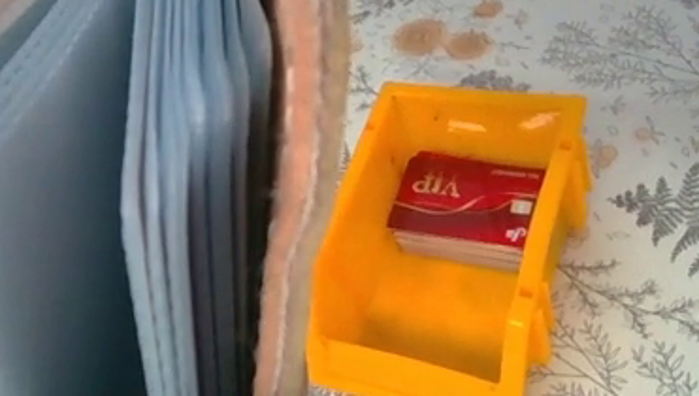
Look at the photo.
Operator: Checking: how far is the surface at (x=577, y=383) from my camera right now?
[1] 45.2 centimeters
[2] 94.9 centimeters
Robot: [1]
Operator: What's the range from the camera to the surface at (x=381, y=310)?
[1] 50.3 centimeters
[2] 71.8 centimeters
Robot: [1]
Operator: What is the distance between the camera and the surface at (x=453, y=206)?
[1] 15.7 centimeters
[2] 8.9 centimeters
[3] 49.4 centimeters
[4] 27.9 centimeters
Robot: [3]
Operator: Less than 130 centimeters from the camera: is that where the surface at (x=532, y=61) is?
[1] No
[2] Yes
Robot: [2]
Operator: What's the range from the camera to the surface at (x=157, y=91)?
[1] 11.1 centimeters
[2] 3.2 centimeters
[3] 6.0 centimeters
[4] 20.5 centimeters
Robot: [3]
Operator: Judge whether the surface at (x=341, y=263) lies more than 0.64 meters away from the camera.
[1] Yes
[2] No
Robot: [2]
